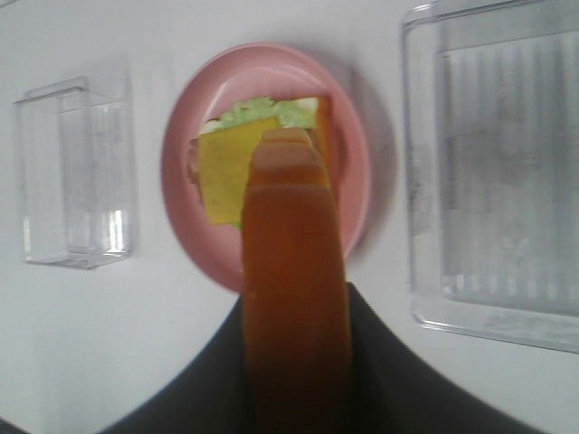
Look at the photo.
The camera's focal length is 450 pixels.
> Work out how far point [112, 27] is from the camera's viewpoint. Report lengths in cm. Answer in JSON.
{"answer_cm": 49.8}
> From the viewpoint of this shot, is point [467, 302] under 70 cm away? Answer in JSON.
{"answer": true}
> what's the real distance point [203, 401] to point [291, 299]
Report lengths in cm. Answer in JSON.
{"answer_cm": 2.2}
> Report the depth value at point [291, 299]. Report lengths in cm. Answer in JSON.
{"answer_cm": 8.1}
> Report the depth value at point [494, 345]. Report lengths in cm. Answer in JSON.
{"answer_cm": 29.7}
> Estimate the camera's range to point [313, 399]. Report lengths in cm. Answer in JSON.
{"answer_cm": 7.9}
